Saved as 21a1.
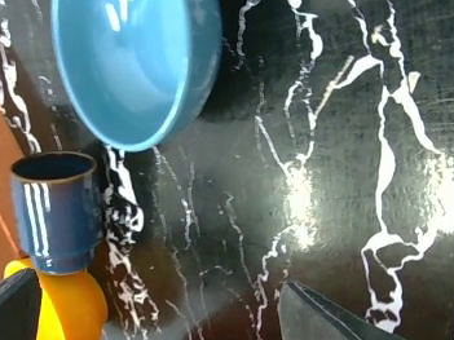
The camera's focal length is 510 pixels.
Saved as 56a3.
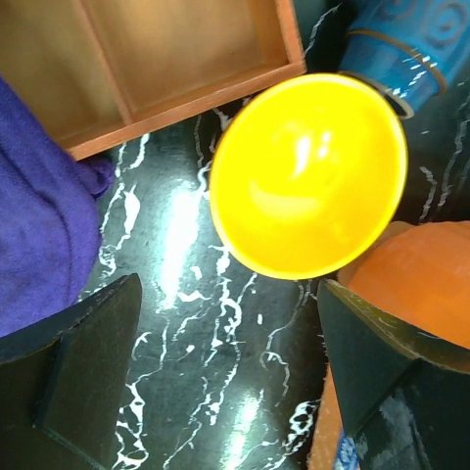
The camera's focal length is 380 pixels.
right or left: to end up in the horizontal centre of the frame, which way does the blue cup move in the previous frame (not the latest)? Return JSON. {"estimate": "right"}
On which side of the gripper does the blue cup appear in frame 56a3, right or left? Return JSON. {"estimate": "right"}
